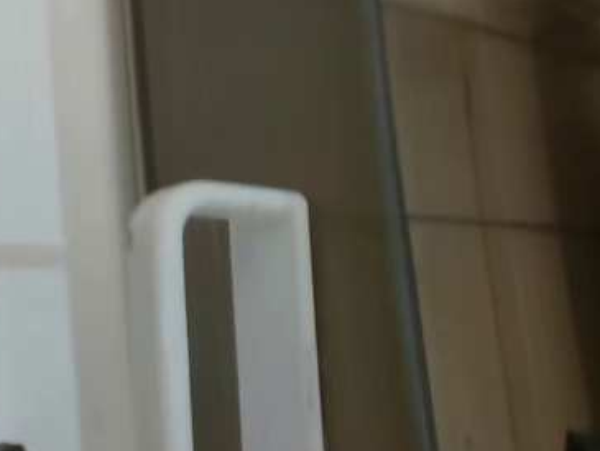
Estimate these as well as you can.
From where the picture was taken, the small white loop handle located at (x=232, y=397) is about 26.5 cm away.
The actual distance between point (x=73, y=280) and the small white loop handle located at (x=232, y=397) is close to 5.2 cm.
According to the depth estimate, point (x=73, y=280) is 25.8 cm from the camera.
